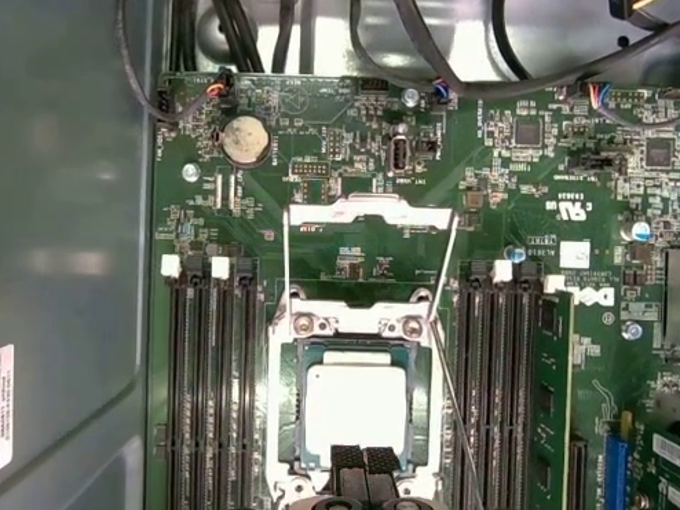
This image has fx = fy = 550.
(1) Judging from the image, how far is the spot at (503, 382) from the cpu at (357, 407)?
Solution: 6.4 cm
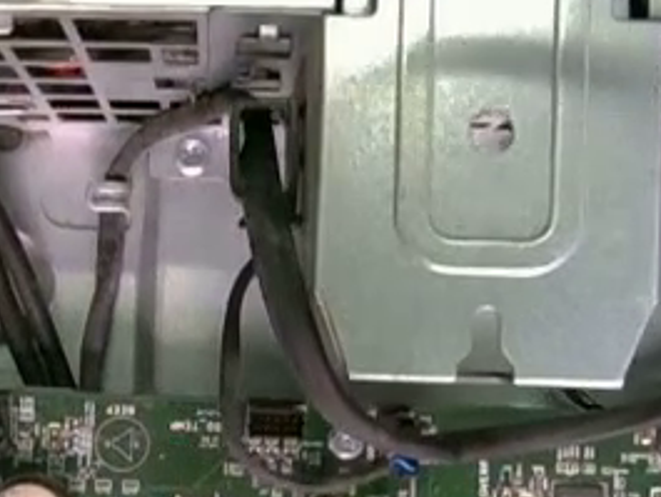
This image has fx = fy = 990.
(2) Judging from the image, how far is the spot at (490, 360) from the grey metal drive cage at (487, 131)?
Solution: 3.3 cm
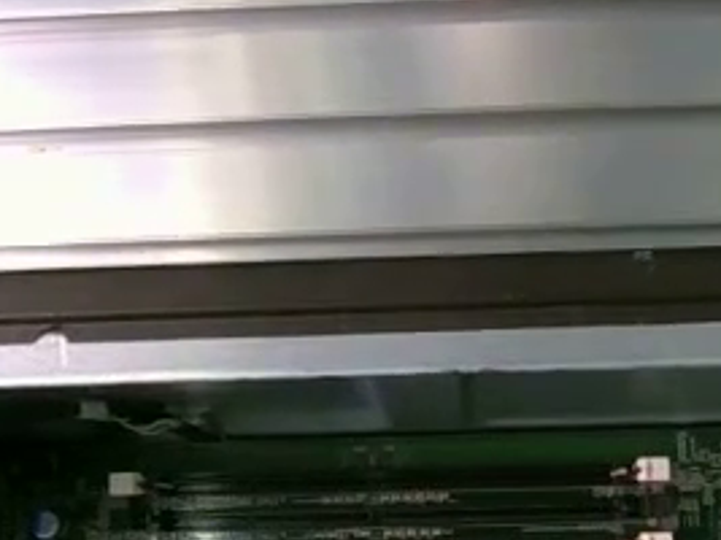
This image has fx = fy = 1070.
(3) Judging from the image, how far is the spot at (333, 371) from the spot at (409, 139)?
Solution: 20.2 cm
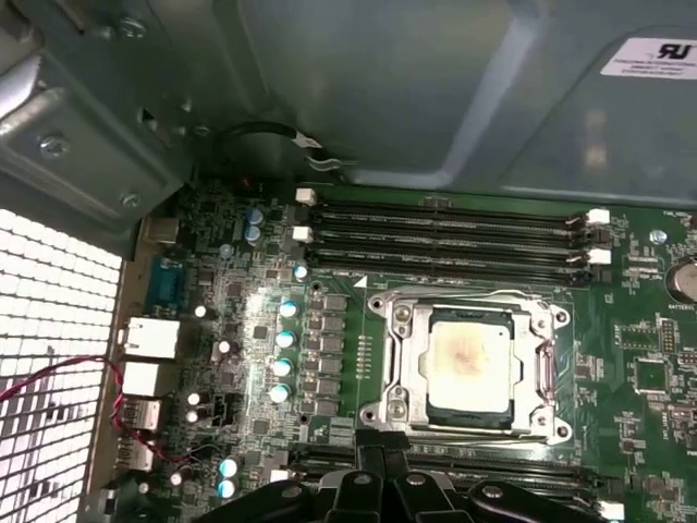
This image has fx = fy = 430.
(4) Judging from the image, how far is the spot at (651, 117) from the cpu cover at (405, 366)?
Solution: 14.3 cm
